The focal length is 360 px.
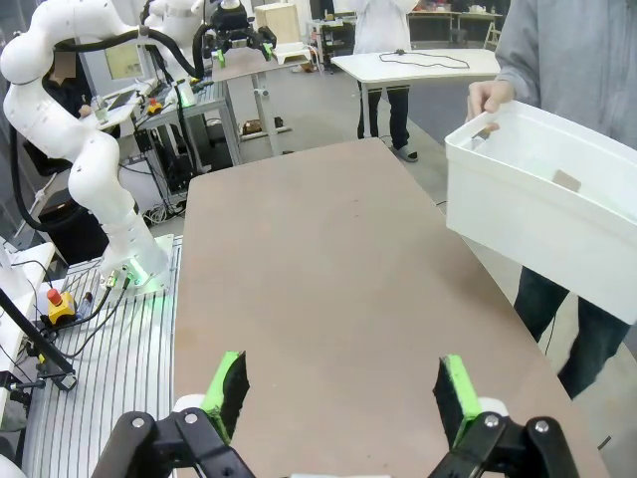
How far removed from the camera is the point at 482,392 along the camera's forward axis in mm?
464

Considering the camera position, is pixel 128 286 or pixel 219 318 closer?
pixel 219 318

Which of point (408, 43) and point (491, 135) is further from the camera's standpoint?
point (408, 43)

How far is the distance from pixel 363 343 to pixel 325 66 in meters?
5.071

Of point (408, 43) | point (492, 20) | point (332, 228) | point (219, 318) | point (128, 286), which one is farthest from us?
point (492, 20)

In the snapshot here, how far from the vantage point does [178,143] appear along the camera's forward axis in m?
2.609

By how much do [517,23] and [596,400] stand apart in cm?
150.7

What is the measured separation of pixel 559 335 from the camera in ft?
4.573

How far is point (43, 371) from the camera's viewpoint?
0.618 meters

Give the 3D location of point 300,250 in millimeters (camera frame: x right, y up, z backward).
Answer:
(-39, -1, -743)

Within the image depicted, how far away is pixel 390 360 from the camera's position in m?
0.531

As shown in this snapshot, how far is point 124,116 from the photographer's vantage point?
206.6cm

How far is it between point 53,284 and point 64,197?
144.3 centimetres

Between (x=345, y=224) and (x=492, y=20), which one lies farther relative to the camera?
(x=492, y=20)

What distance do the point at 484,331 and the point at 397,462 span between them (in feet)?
0.857

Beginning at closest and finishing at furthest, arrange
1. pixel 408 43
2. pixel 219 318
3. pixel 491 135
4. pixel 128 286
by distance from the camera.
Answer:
pixel 491 135 → pixel 219 318 → pixel 128 286 → pixel 408 43

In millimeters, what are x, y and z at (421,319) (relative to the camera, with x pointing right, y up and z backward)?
(174, -117, -579)

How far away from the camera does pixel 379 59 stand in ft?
6.286

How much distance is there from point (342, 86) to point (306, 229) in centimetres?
394.2

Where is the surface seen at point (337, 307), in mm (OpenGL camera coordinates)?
(34, -101, -622)

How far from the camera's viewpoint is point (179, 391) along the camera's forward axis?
52.7cm

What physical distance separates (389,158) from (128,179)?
206.3cm

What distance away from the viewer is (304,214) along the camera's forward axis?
0.834 meters
